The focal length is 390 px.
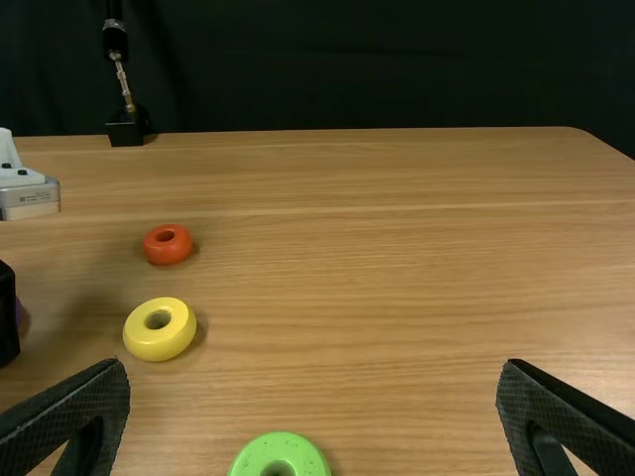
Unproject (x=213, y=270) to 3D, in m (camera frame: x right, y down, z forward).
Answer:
(-0.086, 0.027, 0.340)

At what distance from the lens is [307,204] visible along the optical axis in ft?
1.393

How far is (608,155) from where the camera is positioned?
52.8cm

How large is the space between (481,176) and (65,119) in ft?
2.337

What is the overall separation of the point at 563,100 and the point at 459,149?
0.247 meters

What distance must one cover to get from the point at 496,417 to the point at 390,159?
0.355m

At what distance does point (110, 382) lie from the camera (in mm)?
88

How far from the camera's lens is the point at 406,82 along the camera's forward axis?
0.629 metres

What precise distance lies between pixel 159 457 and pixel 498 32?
681mm

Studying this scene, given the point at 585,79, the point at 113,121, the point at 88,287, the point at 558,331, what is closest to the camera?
the point at 558,331

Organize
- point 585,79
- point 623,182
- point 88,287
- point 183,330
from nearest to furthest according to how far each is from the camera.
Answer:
point 183,330 < point 88,287 < point 623,182 < point 585,79

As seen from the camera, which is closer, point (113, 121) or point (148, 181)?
point (148, 181)

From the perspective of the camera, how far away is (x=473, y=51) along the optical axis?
59.6 cm

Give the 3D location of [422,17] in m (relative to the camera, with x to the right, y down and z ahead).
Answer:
(0.167, -0.336, 0.575)

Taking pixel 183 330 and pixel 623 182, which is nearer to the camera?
pixel 183 330

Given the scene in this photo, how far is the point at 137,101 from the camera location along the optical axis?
0.673 m

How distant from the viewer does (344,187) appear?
1.493 ft

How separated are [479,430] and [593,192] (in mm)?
360

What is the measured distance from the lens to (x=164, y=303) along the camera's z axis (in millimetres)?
280

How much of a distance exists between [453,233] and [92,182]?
16.60 inches

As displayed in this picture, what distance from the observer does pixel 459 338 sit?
0.280 m

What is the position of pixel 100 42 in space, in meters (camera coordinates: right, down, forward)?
(-0.343, -0.323, 0.621)

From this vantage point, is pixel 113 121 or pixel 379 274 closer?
pixel 379 274
